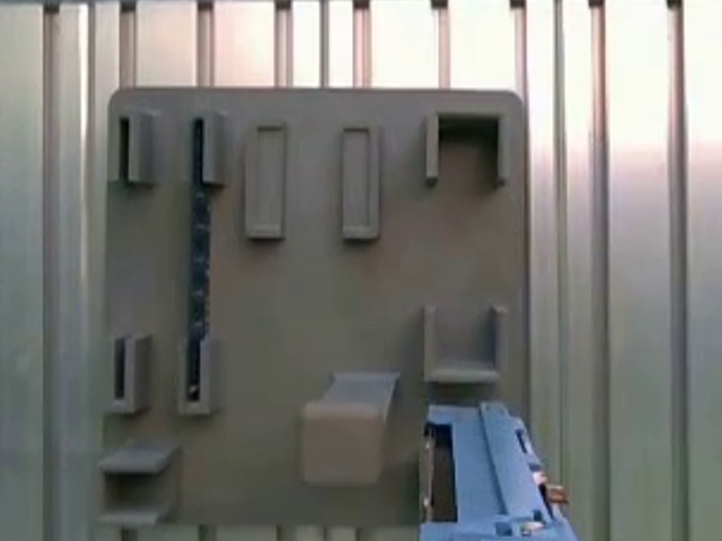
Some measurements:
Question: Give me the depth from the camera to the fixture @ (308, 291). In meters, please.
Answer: Around 0.468 m.

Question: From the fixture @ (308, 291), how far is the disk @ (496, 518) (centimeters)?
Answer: Approximately 31.5 cm.

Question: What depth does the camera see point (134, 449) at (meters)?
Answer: 0.467 m from the camera.

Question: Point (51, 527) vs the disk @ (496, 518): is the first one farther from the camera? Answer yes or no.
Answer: yes

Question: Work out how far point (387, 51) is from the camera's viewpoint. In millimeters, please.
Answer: 472 mm from the camera.

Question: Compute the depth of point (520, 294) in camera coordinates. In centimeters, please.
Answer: 46.3 cm or so.

